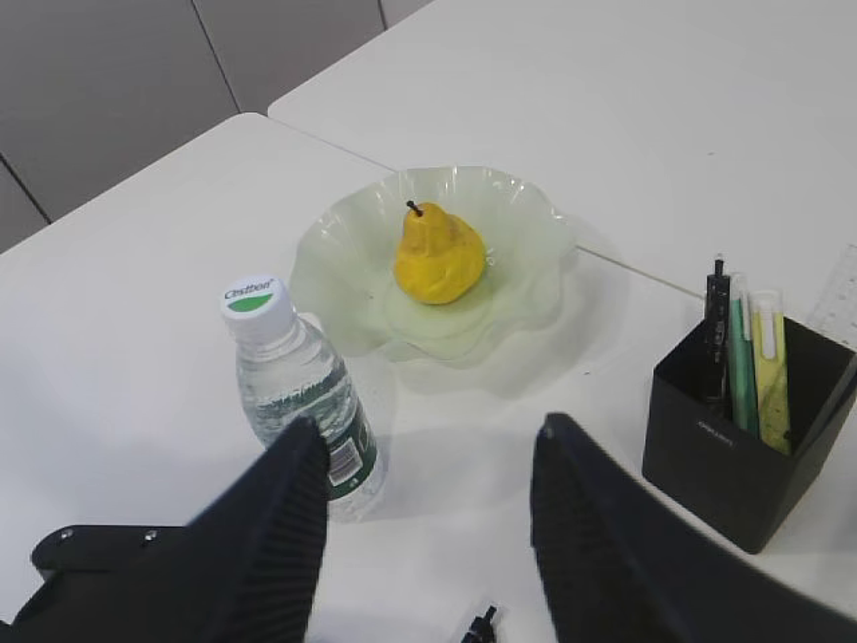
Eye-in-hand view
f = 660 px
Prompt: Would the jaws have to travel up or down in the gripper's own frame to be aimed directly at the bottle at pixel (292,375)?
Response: down

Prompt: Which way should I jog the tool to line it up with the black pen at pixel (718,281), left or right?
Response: right

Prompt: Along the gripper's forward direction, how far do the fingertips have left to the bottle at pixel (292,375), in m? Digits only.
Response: 0.189

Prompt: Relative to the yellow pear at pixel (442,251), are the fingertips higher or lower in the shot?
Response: lower

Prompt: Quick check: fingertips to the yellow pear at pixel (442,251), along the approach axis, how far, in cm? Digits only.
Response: 36.3

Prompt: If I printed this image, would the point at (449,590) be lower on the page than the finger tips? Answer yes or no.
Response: yes

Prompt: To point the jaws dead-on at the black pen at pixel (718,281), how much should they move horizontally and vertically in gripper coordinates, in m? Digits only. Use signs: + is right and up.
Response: (0.155, -0.061)

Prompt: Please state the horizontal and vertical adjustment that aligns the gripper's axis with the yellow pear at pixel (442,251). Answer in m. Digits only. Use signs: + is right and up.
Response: (0.020, -0.100)

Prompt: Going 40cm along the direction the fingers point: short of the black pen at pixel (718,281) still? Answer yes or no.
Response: no

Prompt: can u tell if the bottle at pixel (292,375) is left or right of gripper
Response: left

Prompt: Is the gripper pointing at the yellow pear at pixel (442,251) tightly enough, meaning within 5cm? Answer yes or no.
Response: no

